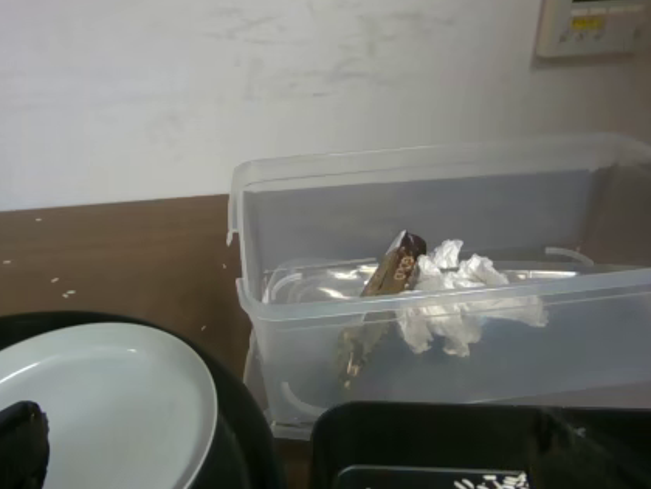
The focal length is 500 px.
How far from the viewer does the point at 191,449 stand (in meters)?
0.284

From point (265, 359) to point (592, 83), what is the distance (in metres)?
0.566

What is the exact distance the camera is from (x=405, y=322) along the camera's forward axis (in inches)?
10.29

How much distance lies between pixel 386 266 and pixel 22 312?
1.025 ft

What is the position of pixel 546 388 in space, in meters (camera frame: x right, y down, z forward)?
(0.139, 0.091, 0.329)

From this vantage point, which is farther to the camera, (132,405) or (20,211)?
(20,211)

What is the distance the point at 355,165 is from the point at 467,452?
22.3 cm

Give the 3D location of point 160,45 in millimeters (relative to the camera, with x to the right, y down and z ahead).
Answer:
(-180, -216, 532)

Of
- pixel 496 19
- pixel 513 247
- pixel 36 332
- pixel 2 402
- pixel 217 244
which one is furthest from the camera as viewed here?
pixel 496 19

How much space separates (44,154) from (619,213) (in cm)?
59.5

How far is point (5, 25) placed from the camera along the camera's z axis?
0.497 m

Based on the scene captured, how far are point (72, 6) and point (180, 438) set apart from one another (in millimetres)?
453

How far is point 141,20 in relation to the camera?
517mm

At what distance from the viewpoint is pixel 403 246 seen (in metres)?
0.417

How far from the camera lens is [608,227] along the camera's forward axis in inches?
17.73

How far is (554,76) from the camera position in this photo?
0.617 m

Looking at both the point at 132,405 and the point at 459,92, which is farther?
the point at 459,92

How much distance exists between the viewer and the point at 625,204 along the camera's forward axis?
0.430 metres

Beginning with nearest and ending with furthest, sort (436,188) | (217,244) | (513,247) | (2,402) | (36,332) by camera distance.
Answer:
(2,402), (36,332), (436,188), (513,247), (217,244)

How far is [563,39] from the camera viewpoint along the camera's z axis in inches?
23.04

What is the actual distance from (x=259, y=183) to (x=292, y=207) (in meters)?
0.036

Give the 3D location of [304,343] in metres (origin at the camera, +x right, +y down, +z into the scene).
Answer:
(-0.011, 0.052, 0.262)

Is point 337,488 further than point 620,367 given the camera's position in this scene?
No
